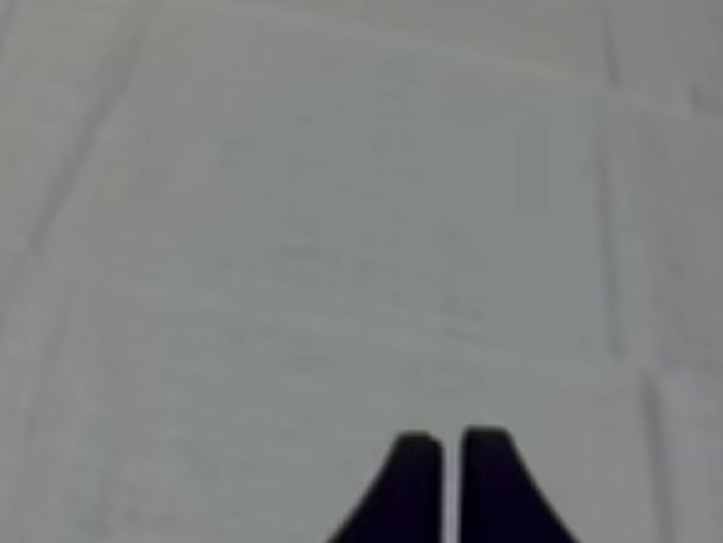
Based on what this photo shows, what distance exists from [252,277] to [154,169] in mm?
72

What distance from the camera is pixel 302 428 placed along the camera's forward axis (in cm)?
31.1

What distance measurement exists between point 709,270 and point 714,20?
8.58 inches

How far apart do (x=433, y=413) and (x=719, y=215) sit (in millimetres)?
182

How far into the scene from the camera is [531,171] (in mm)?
417

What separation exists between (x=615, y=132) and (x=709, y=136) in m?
0.053

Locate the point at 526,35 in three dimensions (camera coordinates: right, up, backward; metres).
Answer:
(0.085, 0.124, -0.490)

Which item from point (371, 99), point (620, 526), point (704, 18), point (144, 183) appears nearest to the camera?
point (620, 526)

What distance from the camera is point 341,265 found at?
365mm

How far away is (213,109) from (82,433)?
0.562 ft

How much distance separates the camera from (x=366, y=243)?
0.374 m

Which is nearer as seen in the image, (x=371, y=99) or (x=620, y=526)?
(x=620, y=526)

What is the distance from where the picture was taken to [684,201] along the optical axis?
16.49 inches

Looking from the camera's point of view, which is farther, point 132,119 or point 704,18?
point 704,18

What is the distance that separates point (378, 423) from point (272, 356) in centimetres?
4.4

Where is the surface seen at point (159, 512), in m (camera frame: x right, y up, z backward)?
(-0.063, -0.073, -0.284)

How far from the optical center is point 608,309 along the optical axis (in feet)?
1.207

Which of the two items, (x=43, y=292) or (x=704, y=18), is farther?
(x=704, y=18)

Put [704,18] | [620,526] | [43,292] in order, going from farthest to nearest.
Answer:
[704,18] → [43,292] → [620,526]

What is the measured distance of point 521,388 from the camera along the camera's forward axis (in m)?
0.336

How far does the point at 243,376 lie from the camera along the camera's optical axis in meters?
0.324

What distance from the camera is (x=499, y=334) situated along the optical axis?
0.352 m

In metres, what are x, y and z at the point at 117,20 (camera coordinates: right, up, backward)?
(-0.123, 0.123, -0.453)
